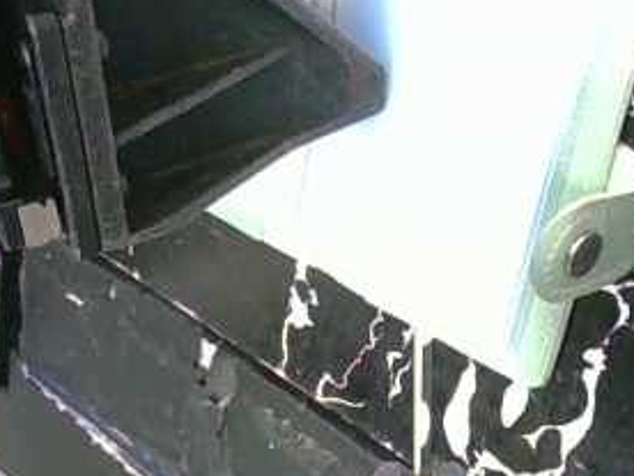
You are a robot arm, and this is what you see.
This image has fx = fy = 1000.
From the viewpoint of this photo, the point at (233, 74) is 21.2 centimetres away.
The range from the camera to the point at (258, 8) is 21.4 centimetres.
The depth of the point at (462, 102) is 23.2 centimetres.
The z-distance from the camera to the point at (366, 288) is 26.5 centimetres.
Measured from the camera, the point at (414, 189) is 24.8 centimetres away.
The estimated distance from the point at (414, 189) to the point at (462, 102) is 2.7 centimetres.
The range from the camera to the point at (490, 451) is 25.2 centimetres.
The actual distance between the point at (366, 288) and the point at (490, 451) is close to 5.4 centimetres.
